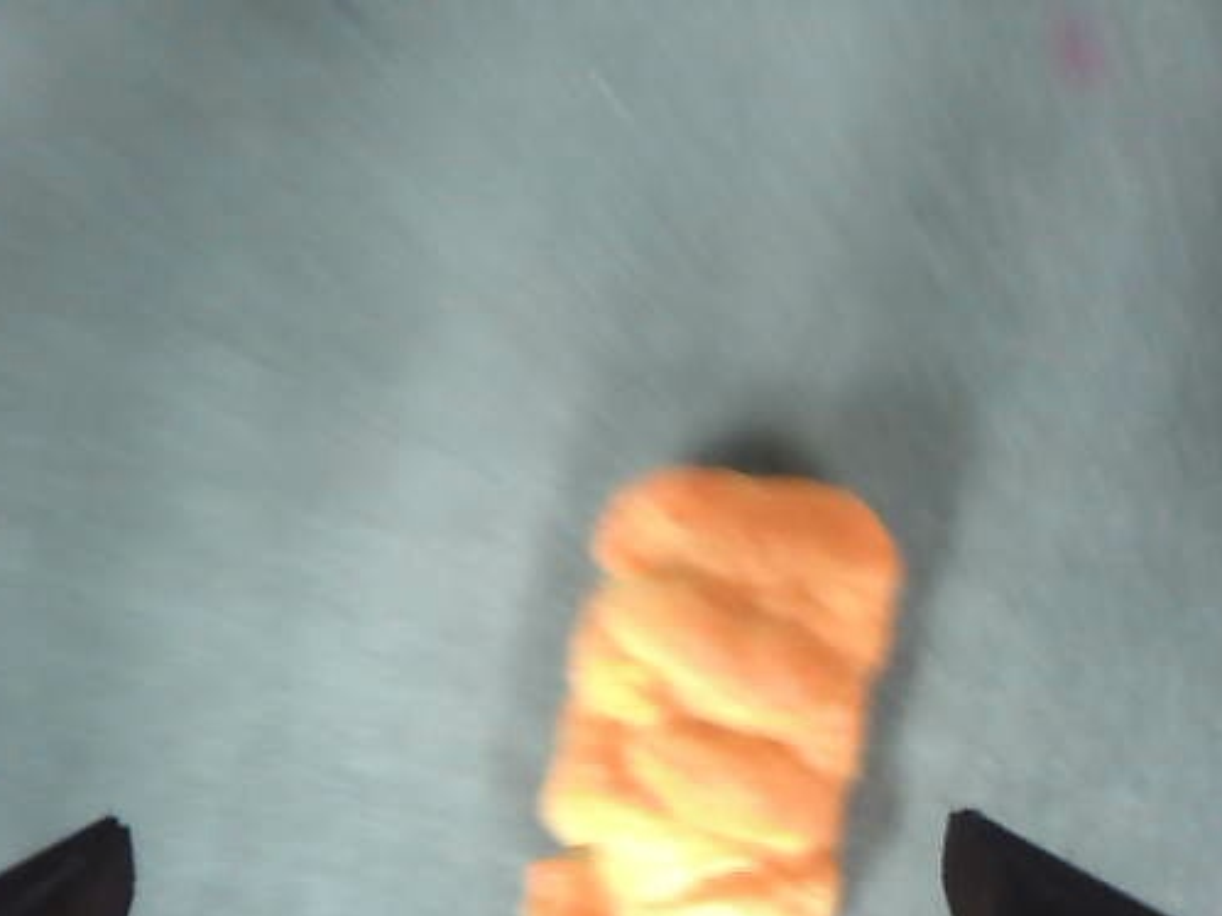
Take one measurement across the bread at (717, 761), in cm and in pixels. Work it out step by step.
Real span: about 5.9 cm
Endpoints: (557, 730), (851, 787)
Span in pixels = sqrt((851 - 557)^2 + (787 - 730)^2) = 299 px
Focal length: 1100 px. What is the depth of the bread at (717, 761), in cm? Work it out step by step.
Distance = focal length * real span / span in pixels = 1100 * 5.9 / 299 = 21.7 cm
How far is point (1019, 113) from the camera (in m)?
0.23
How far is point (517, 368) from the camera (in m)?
0.26
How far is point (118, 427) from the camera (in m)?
0.29
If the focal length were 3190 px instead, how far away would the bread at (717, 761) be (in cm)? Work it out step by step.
Distance = focal length * real span / span in pixels = 3190 * 5.9 / 299 = 62.9 cm
